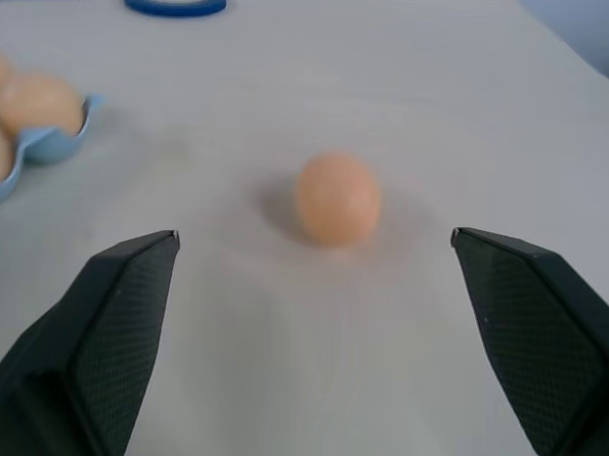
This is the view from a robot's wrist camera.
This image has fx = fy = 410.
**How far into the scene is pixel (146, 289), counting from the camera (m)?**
0.081 metres

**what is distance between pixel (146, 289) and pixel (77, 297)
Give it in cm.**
1.7 centimetres

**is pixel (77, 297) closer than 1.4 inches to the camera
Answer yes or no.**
No

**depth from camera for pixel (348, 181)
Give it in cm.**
17.7 centimetres

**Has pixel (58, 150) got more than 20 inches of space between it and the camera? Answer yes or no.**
No

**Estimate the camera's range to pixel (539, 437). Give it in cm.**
7.2 centimetres

